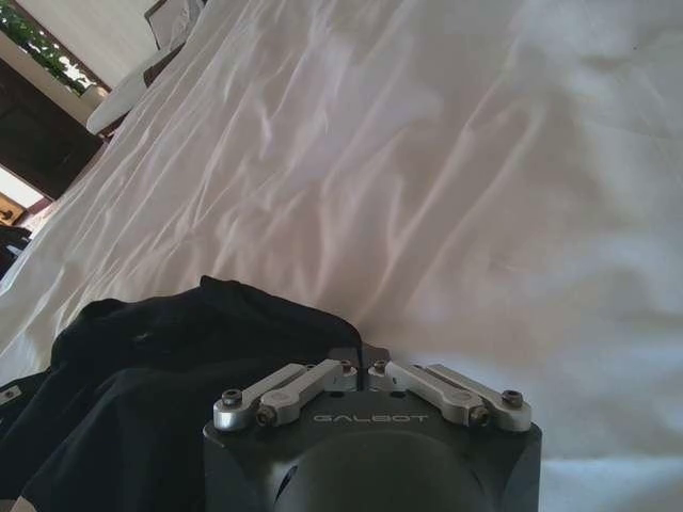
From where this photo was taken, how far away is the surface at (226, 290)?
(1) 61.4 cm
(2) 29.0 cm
(2)

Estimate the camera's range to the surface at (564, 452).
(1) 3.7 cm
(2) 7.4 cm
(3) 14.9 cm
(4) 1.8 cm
(3)

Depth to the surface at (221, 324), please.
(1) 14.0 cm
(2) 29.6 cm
(2)

